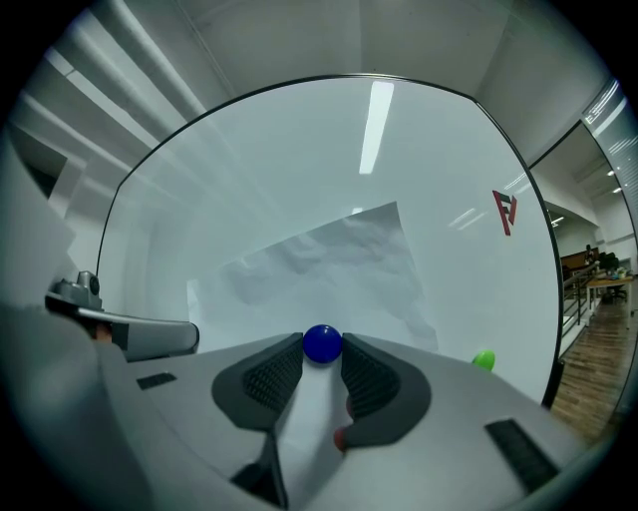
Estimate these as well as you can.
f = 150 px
Looking at this photo, would you say the round blue magnet @ (321, 342) is nearer to the camera than the point at (399, 170)? Return a boolean.
Answer: True
What's the distance to the point at (271, 295) from the camera position? Measure in centimetres.
Answer: Approx. 11.8 cm
Distance of the point at (288, 138) from the lens? Measure in centimetres.
Answer: Approx. 16.2 cm
How far apart are the point at (271, 295) and the round blue magnet @ (321, 342) in real space, point to point? Measure in centimetres.
Answer: Approx. 5.4 cm
Let me know the depth of the point at (395, 274). Measure in centimetres.
Answer: Approx. 11.8 cm
Can you measure the point at (399, 170) to the point at (349, 273)? Measure in centimetres.
Answer: Approx. 11.8 cm
What's the distance to the point at (408, 217) from the camera position? Measure in centimetres.
Answer: Approx. 11.7 cm
